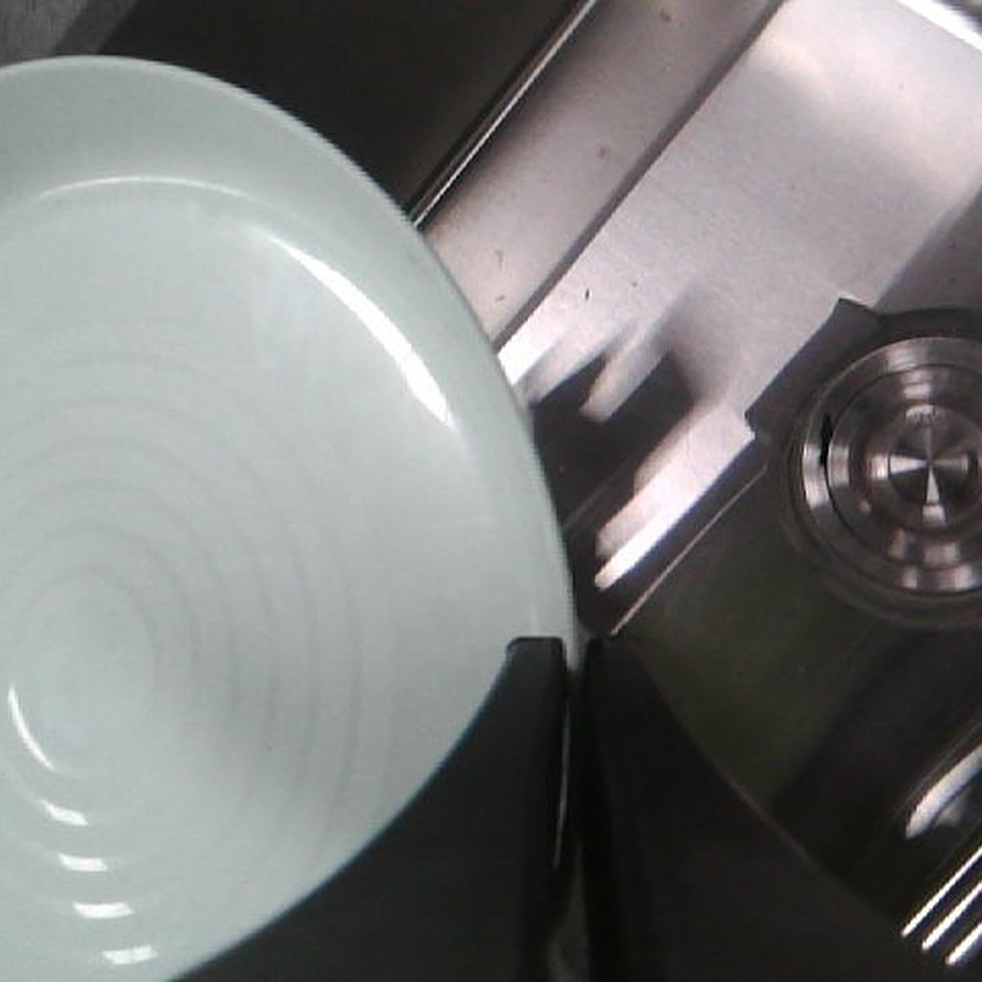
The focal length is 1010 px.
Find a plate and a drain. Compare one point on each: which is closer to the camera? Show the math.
Plate: at (240, 526), depth ~ 17.0 cm
Drain: at (931, 465), depth ~ 44.1 cm
Compare the depths: 17.0 < 44.1
Closer to the camera: plate
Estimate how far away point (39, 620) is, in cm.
17.9
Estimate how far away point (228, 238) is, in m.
0.17
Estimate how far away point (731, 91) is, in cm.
49.6
